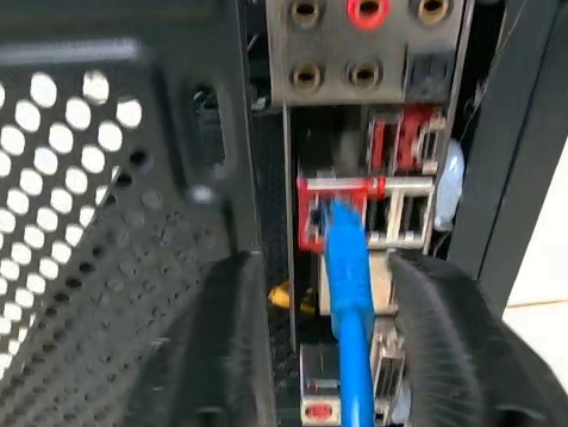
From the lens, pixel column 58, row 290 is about 0.136 meters away.
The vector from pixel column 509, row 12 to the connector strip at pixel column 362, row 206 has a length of 0.054 meters.
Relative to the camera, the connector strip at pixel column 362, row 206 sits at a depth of 0.123 meters.
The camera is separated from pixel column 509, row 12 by 0.098 meters.
